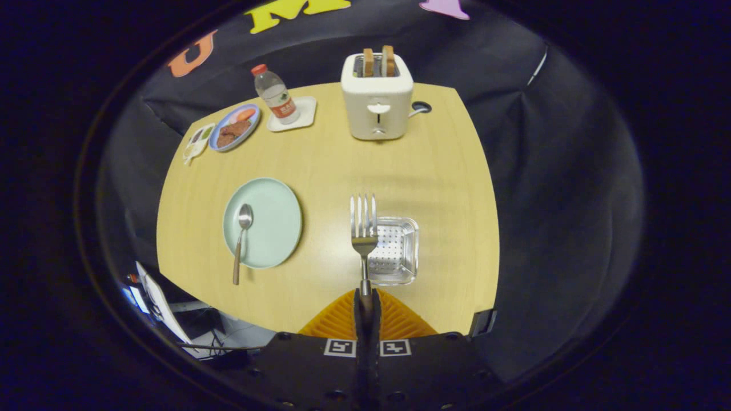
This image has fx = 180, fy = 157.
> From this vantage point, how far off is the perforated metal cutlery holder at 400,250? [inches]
About 12.9 inches
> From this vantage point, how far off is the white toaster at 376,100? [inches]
About 10.0 inches
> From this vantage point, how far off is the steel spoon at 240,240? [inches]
About 12.3 inches
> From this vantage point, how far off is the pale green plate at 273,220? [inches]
About 13.5 inches
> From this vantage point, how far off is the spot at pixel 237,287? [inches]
About 12.2 inches
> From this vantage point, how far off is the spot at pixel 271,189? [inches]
About 13.9 inches
